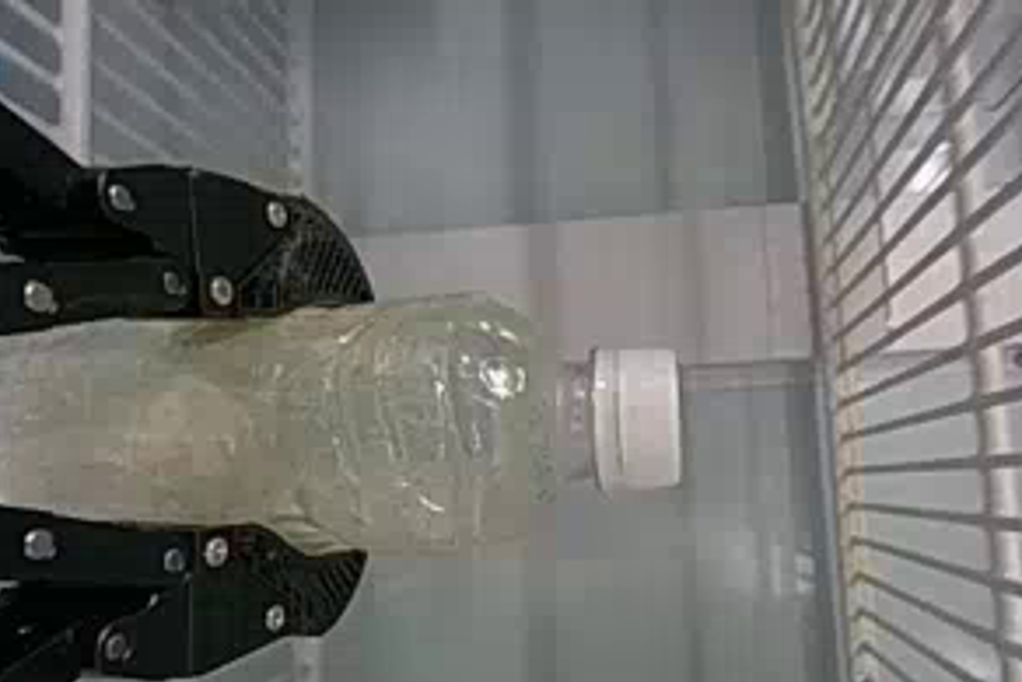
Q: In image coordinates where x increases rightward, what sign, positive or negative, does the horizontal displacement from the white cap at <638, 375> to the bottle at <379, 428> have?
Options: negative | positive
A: negative
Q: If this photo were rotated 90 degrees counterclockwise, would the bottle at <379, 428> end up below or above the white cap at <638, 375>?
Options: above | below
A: below
